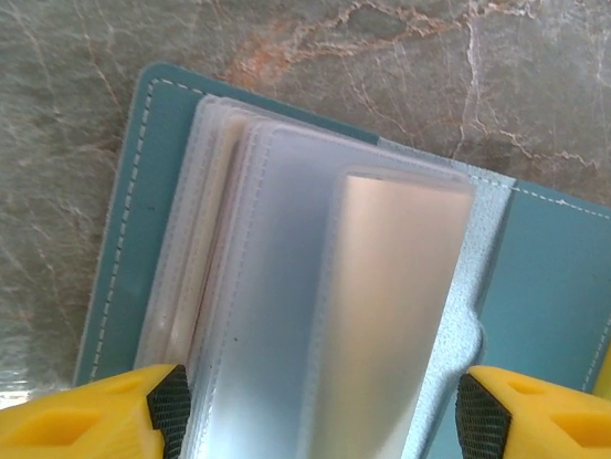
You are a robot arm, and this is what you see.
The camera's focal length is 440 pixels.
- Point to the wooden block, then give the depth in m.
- I can't spot any wooden block.
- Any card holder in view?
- yep
